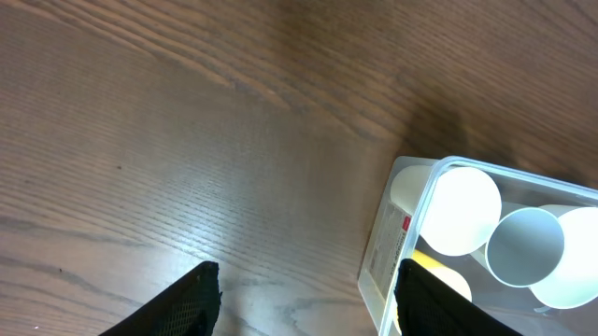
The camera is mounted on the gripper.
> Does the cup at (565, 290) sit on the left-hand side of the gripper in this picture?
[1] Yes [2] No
[2] No
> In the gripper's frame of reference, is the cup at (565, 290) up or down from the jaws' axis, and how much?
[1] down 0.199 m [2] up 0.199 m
[1] down 0.199 m
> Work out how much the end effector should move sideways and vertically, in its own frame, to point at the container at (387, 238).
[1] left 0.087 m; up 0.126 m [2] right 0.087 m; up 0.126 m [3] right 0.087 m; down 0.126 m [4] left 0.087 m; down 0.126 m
[3] right 0.087 m; down 0.126 m
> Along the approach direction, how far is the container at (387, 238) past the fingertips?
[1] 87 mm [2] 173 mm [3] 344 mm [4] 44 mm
[2] 173 mm
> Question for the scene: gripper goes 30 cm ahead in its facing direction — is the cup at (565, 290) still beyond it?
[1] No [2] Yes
[1] No
